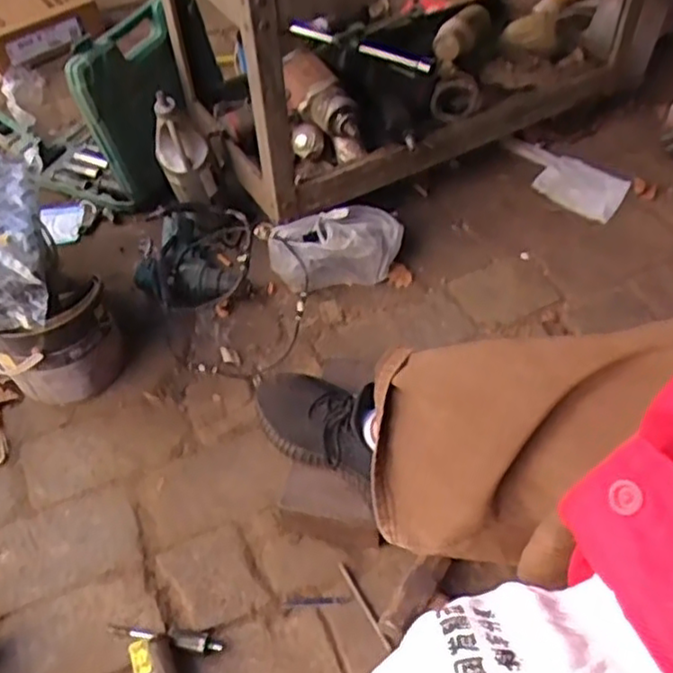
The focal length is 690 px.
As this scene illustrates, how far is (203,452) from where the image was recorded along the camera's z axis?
2.841ft

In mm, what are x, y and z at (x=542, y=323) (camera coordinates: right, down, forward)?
(295, -19, 984)

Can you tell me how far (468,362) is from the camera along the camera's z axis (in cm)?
53.3

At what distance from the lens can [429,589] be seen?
0.719 metres

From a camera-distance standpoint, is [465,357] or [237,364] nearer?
[465,357]

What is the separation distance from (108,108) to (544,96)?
692mm

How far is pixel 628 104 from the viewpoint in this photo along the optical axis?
1.246 meters

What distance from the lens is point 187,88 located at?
3.427 ft

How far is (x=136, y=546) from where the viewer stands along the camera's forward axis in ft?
2.582

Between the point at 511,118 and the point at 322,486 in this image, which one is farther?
the point at 511,118

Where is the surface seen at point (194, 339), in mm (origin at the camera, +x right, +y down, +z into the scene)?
(-202, 4, 976)

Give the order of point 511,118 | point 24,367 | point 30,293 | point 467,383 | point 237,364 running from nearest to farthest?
1. point 467,383
2. point 30,293
3. point 24,367
4. point 237,364
5. point 511,118

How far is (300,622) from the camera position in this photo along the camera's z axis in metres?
0.738

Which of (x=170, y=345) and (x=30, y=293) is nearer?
(x=30, y=293)

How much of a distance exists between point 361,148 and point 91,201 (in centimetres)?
45.3

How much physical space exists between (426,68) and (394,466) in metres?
0.655

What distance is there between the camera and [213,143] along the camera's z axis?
3.325ft

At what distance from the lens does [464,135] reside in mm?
1111

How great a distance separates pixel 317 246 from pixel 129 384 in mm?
319

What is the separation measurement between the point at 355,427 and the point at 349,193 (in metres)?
0.407

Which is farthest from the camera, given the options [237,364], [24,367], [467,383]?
[237,364]

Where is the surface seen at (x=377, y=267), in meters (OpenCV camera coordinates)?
(0.059, -0.099, 0.989)

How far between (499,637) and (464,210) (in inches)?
34.59
